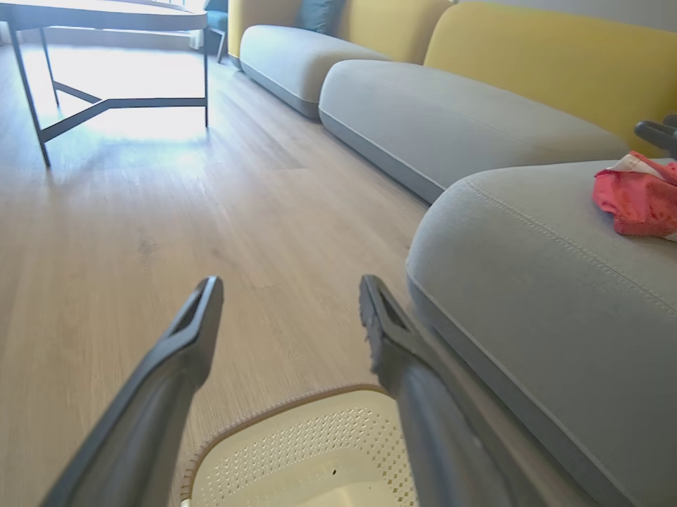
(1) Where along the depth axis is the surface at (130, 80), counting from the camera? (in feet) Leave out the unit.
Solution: 5.9
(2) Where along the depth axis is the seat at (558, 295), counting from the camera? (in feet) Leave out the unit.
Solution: 1.7
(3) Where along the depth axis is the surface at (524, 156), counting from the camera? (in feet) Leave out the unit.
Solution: 3.0
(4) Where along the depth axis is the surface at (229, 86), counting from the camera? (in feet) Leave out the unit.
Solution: 6.7
